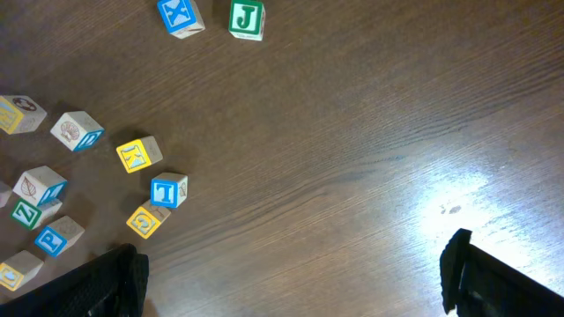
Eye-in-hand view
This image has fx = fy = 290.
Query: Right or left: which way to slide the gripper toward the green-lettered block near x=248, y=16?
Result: left
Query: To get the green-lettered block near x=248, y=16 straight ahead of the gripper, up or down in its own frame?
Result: up
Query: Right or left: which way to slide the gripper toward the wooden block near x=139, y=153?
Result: left
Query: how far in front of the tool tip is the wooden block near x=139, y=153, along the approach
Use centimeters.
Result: about 20.8 centimeters
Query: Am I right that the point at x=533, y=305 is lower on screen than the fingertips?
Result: yep
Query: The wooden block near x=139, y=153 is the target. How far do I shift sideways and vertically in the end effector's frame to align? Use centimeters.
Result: left by 15.2 centimeters, down by 5.2 centimeters
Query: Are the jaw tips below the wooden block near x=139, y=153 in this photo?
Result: yep
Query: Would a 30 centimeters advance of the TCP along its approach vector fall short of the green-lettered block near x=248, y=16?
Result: nope
